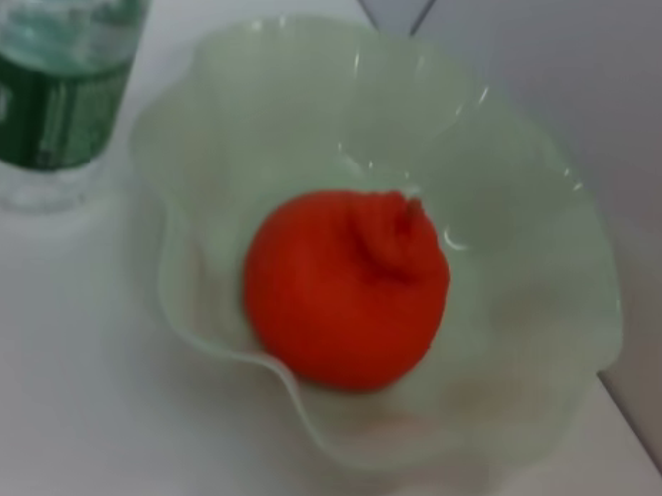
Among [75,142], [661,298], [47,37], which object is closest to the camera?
[47,37]

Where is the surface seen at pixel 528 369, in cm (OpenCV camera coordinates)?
(8.3, 5.1, 36.7)

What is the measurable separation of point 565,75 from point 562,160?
1.58 inches

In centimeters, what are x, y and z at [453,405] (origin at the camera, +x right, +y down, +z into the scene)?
(5.2, 6.6, 36.7)

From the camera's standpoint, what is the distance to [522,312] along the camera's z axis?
0.393 metres

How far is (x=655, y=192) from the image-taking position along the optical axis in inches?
15.00

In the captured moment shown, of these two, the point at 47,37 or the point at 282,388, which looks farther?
the point at 282,388

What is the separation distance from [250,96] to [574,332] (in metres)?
0.174

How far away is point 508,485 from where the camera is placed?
37.2 centimetres

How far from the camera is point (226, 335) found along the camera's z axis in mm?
354

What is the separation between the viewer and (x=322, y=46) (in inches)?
15.69

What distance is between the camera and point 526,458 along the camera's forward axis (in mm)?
334

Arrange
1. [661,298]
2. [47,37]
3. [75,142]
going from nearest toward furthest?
[47,37]
[75,142]
[661,298]

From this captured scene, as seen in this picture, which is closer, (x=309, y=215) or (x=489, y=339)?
(x=309, y=215)

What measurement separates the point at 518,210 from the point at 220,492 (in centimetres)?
19.1

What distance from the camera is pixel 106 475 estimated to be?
1.010ft

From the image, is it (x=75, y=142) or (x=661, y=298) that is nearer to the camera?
(x=75, y=142)

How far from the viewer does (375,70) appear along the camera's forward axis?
41.2 centimetres

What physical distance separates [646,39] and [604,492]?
199 mm

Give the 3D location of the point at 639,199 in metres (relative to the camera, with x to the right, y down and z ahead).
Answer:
(0.138, -0.022, 0.388)

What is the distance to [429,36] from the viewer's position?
1.558 feet

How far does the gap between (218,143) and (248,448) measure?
5.13 inches

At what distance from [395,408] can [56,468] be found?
137mm
